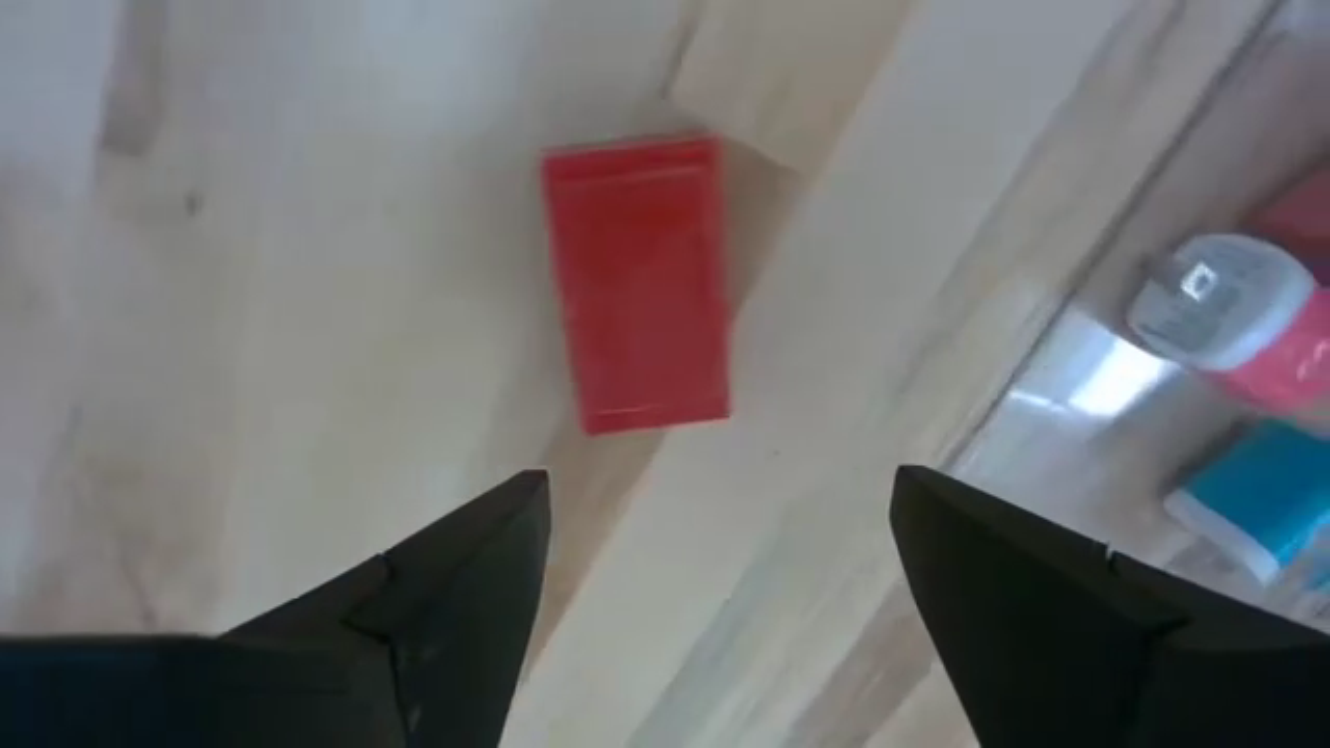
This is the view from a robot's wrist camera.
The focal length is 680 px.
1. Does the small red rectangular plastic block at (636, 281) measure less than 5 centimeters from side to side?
yes
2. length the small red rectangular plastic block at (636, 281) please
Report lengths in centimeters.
6.5 centimeters
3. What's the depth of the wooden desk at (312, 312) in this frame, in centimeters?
15.3 centimeters
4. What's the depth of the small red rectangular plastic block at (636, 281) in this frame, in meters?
0.146 meters
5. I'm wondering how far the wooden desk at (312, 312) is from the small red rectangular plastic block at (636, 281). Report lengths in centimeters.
7.5 centimeters
